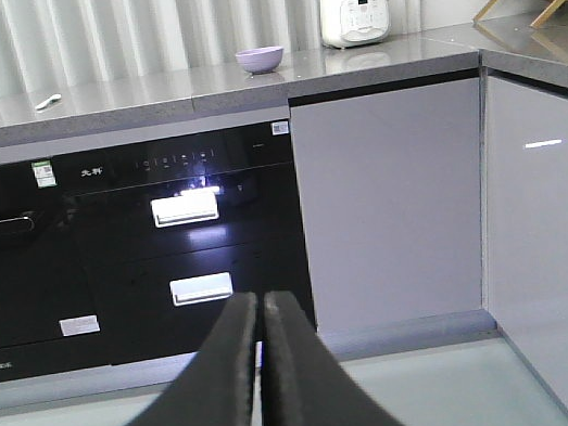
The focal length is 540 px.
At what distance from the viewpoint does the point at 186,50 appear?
185.5cm

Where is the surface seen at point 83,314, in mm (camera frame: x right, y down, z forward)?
(-548, 279, 1482)

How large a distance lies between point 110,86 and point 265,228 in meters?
0.719

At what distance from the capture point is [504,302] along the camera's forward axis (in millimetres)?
1424

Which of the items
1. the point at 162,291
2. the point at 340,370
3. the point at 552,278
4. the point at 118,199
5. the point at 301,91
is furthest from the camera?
the point at 162,291

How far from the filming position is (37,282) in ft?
4.687

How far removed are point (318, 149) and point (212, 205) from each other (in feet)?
1.009

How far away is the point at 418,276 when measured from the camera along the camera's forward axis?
152.7cm

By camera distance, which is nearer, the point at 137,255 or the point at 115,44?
the point at 137,255

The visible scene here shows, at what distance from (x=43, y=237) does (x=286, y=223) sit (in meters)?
0.624

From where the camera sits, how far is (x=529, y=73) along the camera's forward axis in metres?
1.085

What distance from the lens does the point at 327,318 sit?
1558 millimetres

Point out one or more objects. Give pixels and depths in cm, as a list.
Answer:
- bowl (260, 60): 142.4 cm
- spoon (48, 101): 150.4 cm
- white appliance (354, 3): 162.9 cm

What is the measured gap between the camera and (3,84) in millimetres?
1865

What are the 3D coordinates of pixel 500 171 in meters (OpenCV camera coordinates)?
(0.507, -0.097, 1.310)

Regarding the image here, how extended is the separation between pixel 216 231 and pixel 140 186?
0.744ft

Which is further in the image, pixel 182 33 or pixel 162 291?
pixel 182 33

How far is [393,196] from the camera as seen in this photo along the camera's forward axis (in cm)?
142.2
